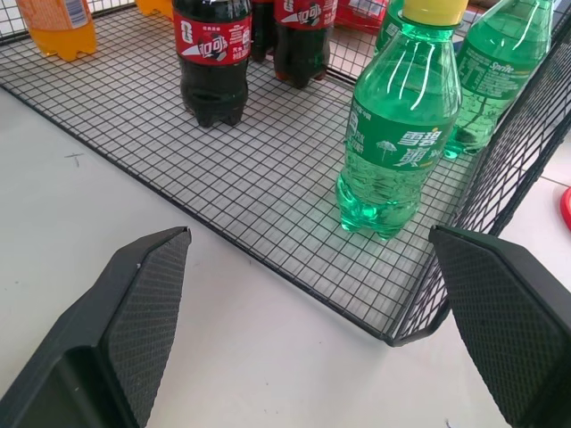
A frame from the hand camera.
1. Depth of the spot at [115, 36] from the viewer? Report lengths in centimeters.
43.8 cm
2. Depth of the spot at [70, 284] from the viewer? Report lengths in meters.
0.223 m
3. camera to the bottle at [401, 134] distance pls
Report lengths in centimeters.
19.6 cm
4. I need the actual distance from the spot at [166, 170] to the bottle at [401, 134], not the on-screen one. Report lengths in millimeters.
193 mm
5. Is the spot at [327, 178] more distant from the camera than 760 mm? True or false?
false
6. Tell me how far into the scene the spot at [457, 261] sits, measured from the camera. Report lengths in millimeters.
90 mm
